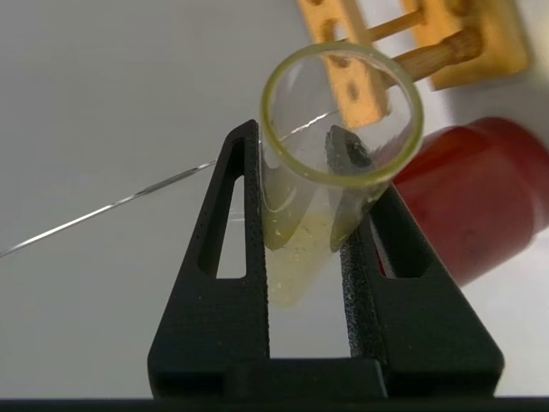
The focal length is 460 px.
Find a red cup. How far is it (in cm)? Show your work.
Pixel: (479, 184)
Edges: (446, 129), (522, 249)
Span in the image = √((522 - 446)² + (249 - 129)²) = 142 px
Real span ≈ 7.1 cm
Distance = focal length × real span / span in the image = 460 × 7.1 / 142 = 23.0 cm
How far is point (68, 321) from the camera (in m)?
0.389
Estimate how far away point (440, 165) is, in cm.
22.5
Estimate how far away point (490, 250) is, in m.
0.218
